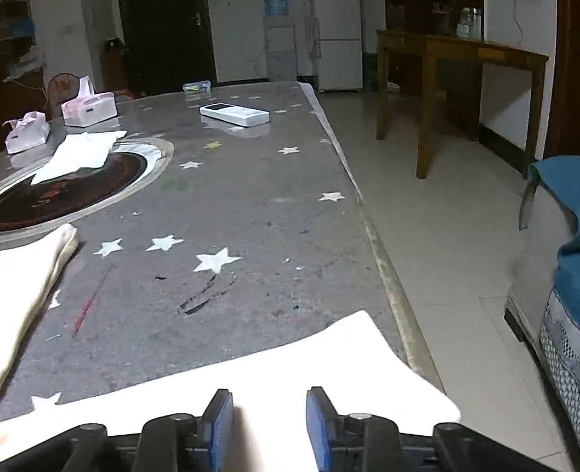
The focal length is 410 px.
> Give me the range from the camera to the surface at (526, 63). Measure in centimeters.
roughly 185 centimeters
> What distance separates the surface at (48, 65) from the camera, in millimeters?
roughly 3476 millimeters
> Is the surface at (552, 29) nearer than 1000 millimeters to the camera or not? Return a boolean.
false
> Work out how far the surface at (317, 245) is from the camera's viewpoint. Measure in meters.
roughly 0.29 meters
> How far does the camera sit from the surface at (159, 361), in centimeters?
roughly 20 centimeters
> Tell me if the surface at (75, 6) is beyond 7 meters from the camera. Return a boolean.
false
